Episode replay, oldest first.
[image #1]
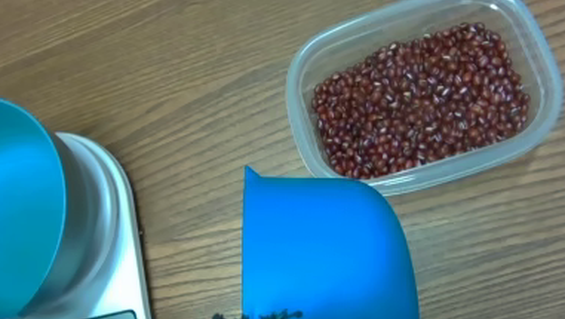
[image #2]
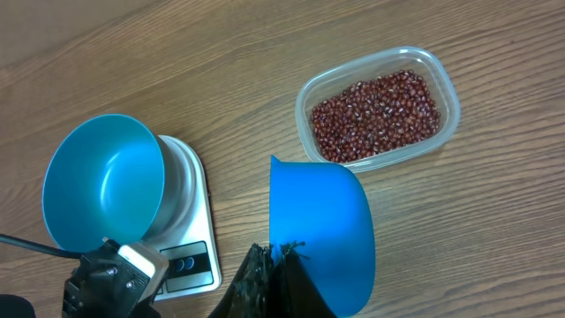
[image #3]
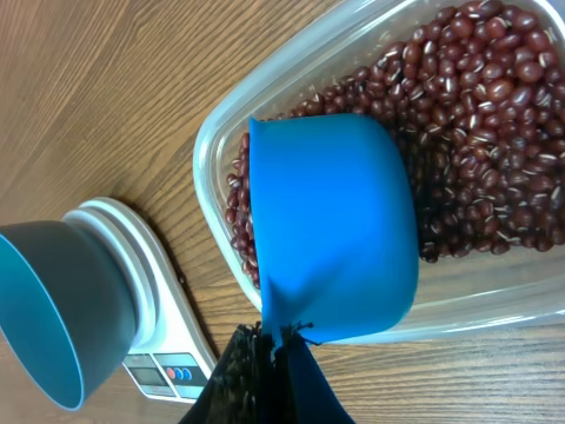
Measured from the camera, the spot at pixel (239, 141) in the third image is 7.0 inches away.
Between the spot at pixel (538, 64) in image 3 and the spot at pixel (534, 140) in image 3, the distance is 0.9 inches.
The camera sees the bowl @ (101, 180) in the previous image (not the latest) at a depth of 15.4 inches.
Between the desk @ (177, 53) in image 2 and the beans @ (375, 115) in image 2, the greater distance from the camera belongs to the desk.
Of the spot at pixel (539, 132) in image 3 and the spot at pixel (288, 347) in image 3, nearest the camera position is the spot at pixel (288, 347) in image 3.
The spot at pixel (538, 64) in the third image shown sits 4.6 inches from the camera.
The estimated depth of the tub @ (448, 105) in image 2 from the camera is 11.2 inches.
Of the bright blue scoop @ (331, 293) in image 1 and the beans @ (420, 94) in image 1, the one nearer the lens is the bright blue scoop.
